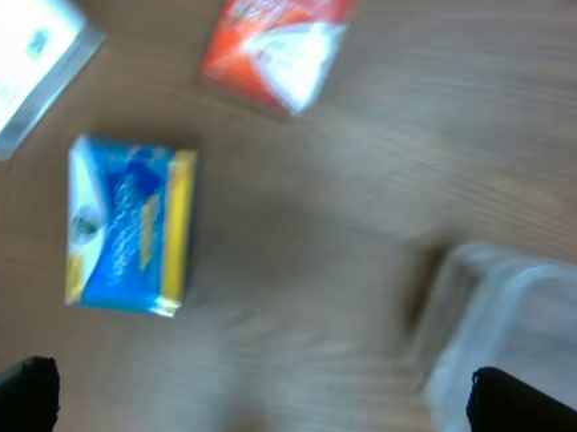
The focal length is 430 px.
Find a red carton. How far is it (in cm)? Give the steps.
Position in the image: (282, 24)
Edge pixels: (223, 14), (332, 55)
Span in pixels = √((332 - 223)² + (55 - 14)²) = 116 px
Actual span ≈ 7.2 cm
Distance = focal length · actual span / span in pixels = 430 · 7.2 / 116 = 26.7 cm
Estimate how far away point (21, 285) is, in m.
0.339
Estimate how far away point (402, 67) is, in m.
0.296
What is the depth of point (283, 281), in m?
0.329
